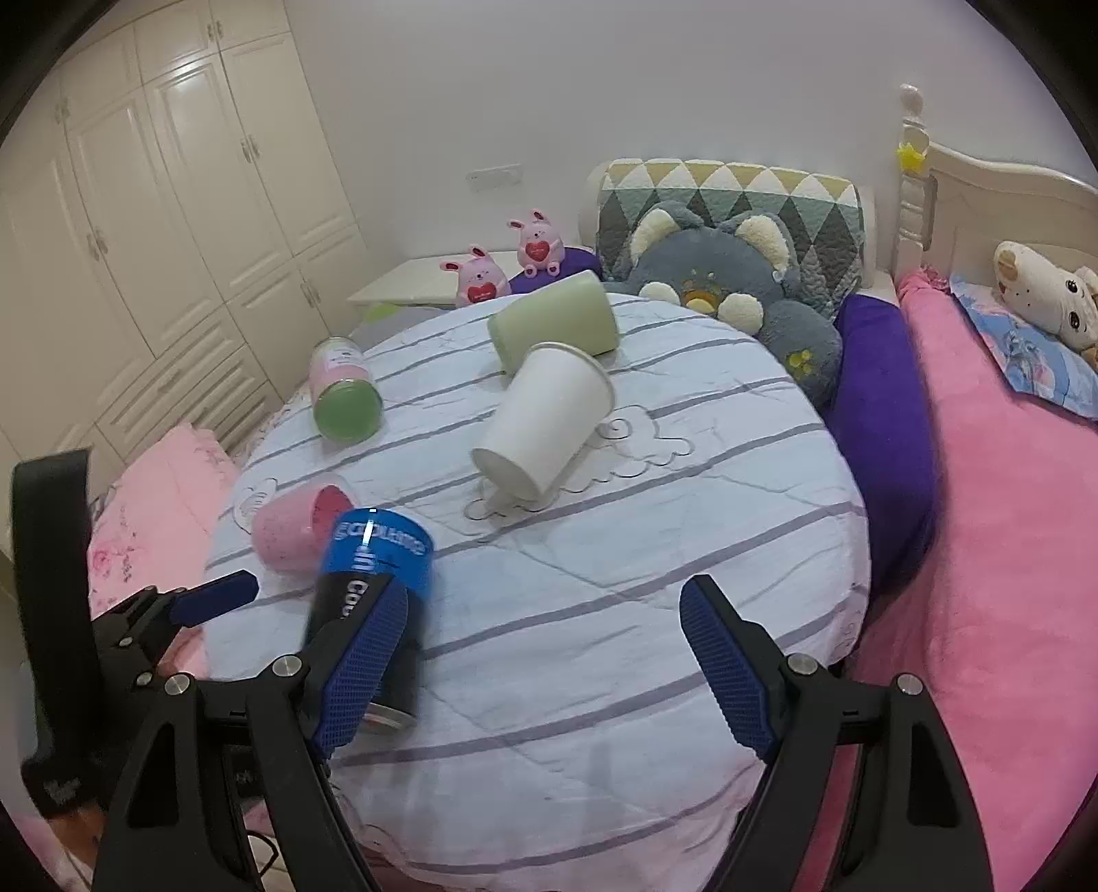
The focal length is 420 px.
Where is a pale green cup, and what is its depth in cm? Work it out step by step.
Pixel: (569, 311)
Edges: (495, 346), (610, 306)
Size in pixels = √((610 - 495)² + (346 - 306)²) = 122 px
Real size ≈ 10.3 cm
Depth = focal length × real size / size in pixels = 420 × 10.3 / 122 = 35.5 cm
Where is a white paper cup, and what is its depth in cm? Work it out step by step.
Pixel: (558, 398)
Edges: (491, 481), (589, 356)
Size in pixels = √((589 - 491)² + (481 - 356)²) = 159 px
Real size ≈ 10.1 cm
Depth = focal length × real size / size in pixels = 420 × 10.1 / 159 = 26.7 cm
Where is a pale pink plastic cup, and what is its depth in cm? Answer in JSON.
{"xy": [291, 527], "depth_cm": 23.3}
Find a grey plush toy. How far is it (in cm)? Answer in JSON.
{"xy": [738, 270], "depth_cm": 70.8}
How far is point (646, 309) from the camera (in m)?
0.424
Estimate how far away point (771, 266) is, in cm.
68.8
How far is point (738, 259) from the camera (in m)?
0.704
